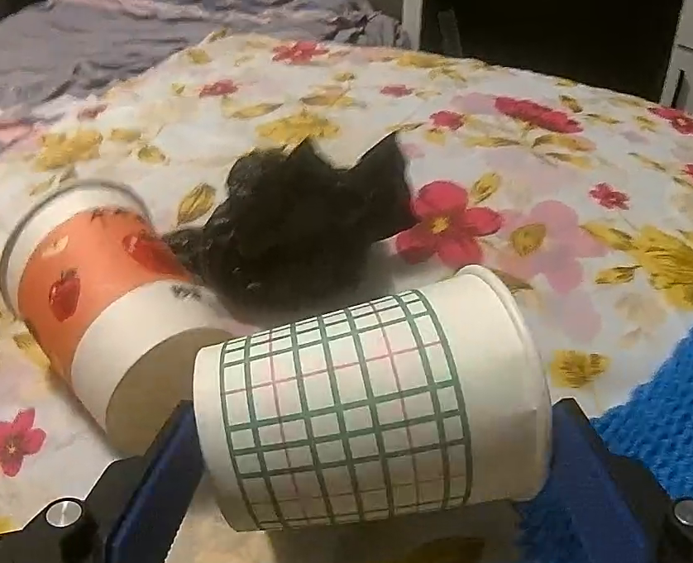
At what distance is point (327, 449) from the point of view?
0.344 ft

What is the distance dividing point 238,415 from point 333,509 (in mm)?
31

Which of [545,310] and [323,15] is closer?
[545,310]

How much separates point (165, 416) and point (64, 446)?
0.058m

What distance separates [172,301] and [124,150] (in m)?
0.254

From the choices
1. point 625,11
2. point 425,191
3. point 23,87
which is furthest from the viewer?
point 625,11

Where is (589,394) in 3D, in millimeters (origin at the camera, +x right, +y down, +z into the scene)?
(95, 45, 182)

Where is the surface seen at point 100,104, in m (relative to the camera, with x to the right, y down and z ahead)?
(-0.237, -0.168, 0.429)

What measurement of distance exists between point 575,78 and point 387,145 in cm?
136.7

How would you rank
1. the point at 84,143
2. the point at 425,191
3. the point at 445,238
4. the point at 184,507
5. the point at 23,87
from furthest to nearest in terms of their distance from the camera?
the point at 23,87, the point at 84,143, the point at 425,191, the point at 445,238, the point at 184,507

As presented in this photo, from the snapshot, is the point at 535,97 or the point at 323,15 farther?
the point at 323,15

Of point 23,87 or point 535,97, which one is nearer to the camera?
point 535,97

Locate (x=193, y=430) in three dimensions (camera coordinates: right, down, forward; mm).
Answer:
(-35, 33, 108)

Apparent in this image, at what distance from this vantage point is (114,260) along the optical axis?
149 mm

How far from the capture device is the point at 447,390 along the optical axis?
0.104m

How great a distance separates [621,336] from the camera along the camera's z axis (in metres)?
0.206

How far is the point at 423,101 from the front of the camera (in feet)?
1.367

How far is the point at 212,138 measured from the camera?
1.181 feet

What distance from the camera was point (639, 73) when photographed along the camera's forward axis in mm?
1122

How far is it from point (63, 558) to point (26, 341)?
0.176 meters

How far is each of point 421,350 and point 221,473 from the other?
52mm

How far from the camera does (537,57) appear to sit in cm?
135.8

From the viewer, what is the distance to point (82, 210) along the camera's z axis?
0.161 meters
